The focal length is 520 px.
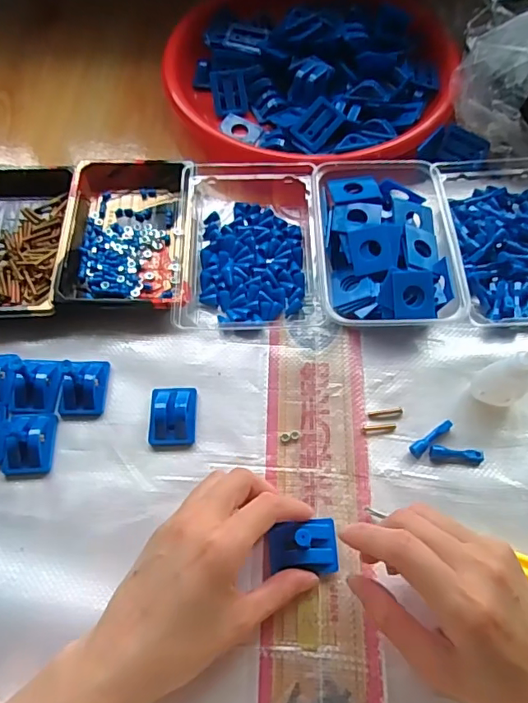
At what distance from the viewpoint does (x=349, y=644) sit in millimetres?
322

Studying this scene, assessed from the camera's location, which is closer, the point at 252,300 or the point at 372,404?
the point at 372,404

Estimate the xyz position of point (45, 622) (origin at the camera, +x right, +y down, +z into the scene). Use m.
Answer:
(-0.138, 0.171, 0.329)

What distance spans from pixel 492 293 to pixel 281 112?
28.9cm

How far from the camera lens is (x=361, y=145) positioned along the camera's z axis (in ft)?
1.59

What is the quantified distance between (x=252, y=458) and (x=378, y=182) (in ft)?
0.88

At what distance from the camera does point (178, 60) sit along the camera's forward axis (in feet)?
1.79

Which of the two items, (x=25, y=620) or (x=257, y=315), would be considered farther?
(x=257, y=315)

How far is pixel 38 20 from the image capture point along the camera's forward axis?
0.64 metres

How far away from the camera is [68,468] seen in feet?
1.24

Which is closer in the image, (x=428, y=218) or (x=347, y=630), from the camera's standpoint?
(x=347, y=630)

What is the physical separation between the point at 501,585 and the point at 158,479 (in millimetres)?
227

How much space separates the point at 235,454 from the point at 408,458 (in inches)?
4.96

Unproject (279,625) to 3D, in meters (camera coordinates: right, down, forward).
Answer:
(0.010, 0.174, 0.328)

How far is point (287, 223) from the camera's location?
47.5 centimetres

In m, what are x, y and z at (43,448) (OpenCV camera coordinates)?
(-0.160, 0.070, 0.377)

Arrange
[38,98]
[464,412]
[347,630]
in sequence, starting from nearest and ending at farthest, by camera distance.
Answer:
[347,630]
[464,412]
[38,98]

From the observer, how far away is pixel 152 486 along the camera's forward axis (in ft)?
1.22

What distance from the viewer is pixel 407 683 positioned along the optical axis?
1.014 feet

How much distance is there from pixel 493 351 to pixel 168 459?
0.27 m

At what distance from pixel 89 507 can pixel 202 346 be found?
0.15 m

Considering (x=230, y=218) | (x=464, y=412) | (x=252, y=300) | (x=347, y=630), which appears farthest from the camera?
(x=230, y=218)

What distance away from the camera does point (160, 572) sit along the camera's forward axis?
0.28 metres
